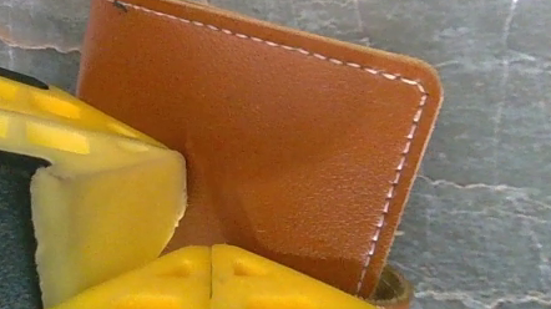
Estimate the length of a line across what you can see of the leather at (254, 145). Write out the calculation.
Real size: about 7.1 cm
Edges: (84, 100), (409, 186)
Size in the image = sqrt((409 - 84)^2 + (186 - 100)^2) = 336 px
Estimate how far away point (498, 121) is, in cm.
9.0
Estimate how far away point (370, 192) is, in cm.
8.6
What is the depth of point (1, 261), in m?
0.067
